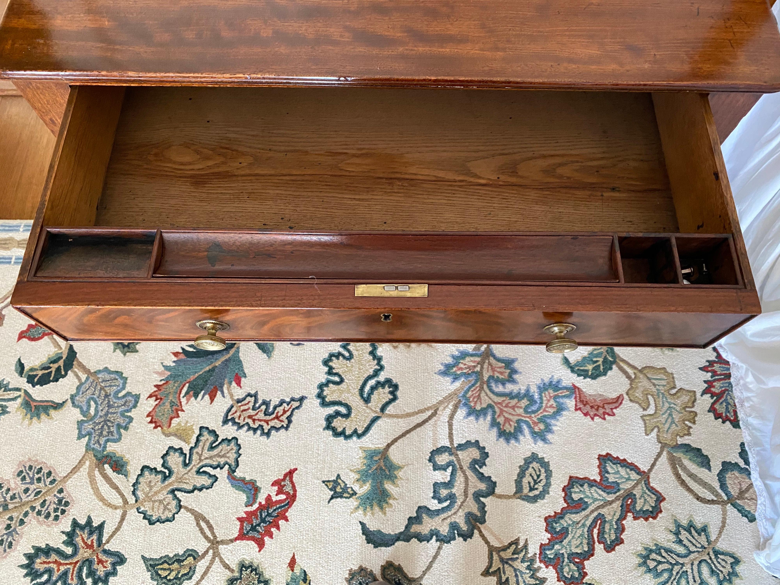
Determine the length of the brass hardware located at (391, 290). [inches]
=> 3.0 inches
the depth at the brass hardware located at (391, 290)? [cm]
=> 78.0 centimeters
